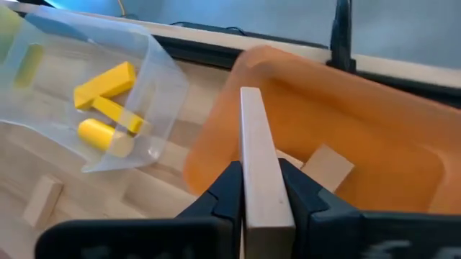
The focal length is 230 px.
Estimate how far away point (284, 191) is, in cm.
7.7
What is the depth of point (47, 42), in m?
0.385
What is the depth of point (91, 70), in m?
0.341
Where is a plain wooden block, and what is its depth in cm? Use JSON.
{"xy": [327, 167], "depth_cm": 19.5}
